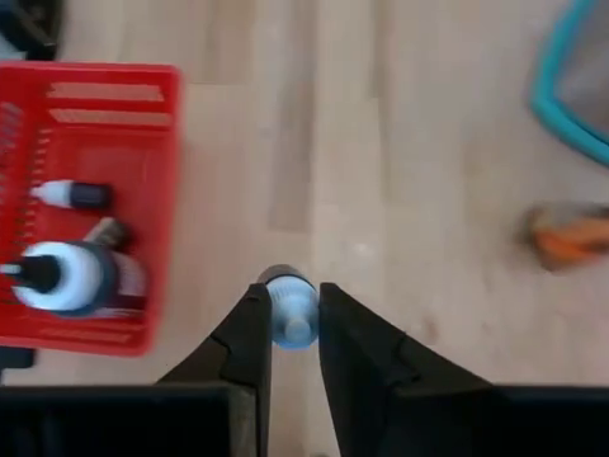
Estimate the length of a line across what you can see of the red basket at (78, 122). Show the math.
True size: about 15.1 cm
Edge pixels: (46, 347), (72, 64)
Apparent size = sqrt((72 - 46)^2 + (347 - 64)^2) = 284 px
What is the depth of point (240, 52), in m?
0.283
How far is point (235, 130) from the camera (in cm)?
27.2
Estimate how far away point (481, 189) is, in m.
0.255
